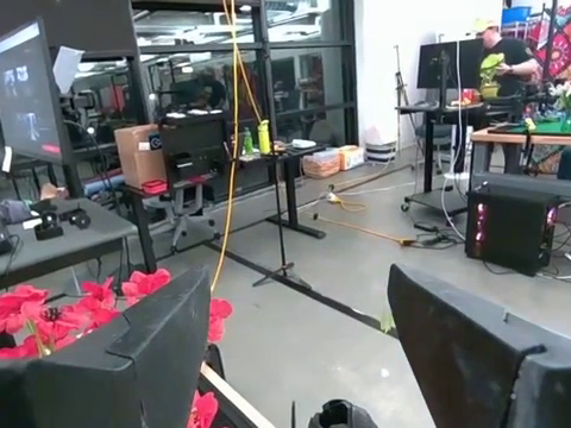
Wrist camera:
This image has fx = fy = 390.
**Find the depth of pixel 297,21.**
474 cm

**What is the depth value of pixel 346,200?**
418 cm

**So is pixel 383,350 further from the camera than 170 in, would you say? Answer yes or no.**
no

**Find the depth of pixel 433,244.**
306 cm

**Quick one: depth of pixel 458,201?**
354 cm

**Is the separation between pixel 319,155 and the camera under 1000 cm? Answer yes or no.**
yes

